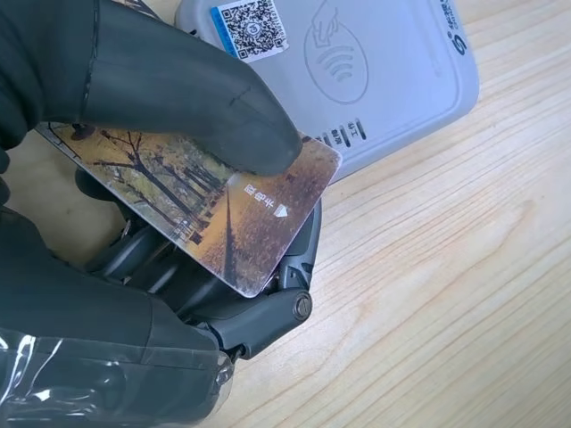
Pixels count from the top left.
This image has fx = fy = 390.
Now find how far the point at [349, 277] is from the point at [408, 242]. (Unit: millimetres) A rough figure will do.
Roughly 39 millimetres.
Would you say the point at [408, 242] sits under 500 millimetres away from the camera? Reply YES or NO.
YES.
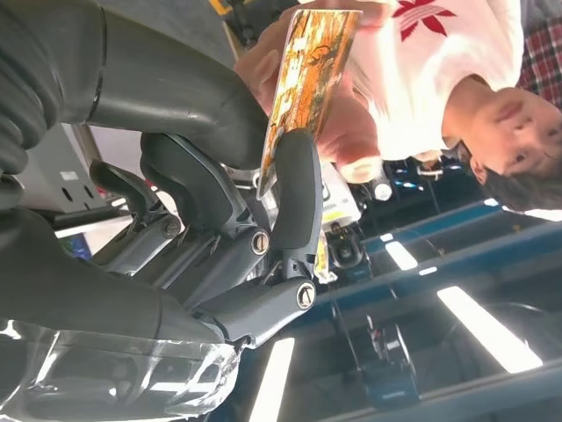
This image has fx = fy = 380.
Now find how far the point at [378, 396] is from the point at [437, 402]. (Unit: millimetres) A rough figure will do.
Roughly 371 millimetres.
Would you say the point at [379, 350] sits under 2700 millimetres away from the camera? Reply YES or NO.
YES.
